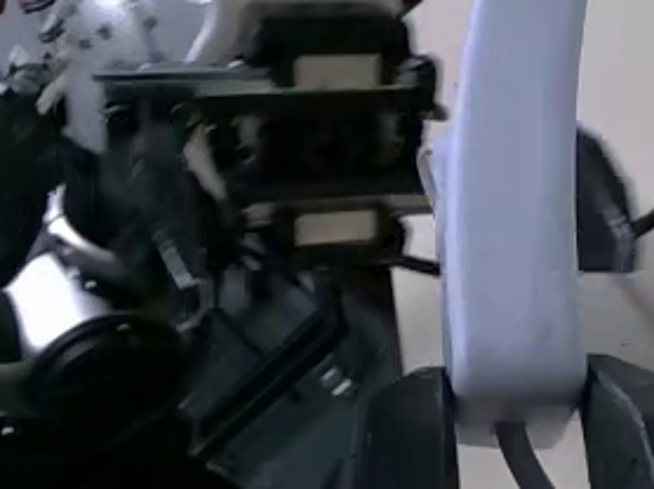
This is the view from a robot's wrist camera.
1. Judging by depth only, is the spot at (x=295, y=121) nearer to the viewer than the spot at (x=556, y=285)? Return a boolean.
False
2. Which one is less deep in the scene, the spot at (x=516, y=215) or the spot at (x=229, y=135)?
That's the spot at (x=516, y=215).
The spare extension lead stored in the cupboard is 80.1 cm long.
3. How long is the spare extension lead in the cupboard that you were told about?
80.1 cm
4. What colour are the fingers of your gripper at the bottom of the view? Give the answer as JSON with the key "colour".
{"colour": "black"}
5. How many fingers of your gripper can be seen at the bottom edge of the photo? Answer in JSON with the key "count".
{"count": 2}
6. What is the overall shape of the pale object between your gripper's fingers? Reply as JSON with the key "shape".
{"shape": "long rounded bar"}
